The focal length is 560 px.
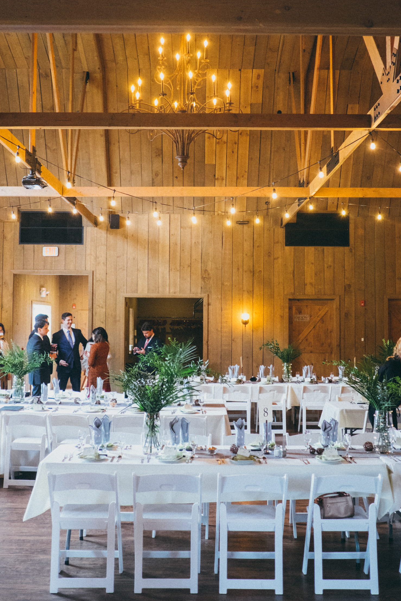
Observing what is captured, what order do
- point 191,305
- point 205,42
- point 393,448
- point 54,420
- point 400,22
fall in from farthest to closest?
1. point 191,305
2. point 205,42
3. point 54,420
4. point 393,448
5. point 400,22

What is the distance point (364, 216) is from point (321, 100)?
297 centimetres

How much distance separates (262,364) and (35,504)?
842cm

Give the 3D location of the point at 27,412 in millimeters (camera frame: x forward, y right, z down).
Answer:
(6157, -1880, 1213)

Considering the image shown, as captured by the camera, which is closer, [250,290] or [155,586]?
[155,586]

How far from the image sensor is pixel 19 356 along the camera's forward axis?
6856mm

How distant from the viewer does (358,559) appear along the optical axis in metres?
4.27

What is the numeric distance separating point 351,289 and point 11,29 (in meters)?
9.84

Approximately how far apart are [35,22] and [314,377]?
24.8 feet

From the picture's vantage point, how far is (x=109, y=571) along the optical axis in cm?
375

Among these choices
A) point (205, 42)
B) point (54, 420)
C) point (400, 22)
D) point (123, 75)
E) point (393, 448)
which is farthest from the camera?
point (123, 75)

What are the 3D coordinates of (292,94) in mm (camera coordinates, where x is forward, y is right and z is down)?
(11078, 1841, -4106)

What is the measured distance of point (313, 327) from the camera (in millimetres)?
12366

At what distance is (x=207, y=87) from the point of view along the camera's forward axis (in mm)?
11174

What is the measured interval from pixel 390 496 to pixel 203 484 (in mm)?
1360

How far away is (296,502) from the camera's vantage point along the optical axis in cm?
544

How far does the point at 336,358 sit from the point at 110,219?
5712 millimetres

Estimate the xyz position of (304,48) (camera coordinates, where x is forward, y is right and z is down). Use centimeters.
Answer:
(1040, 195, -474)

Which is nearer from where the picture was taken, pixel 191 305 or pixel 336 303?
pixel 336 303

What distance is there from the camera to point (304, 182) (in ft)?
33.0

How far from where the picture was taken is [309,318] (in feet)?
40.5

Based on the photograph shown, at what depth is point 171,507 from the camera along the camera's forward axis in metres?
3.96

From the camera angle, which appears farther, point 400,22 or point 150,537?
point 150,537
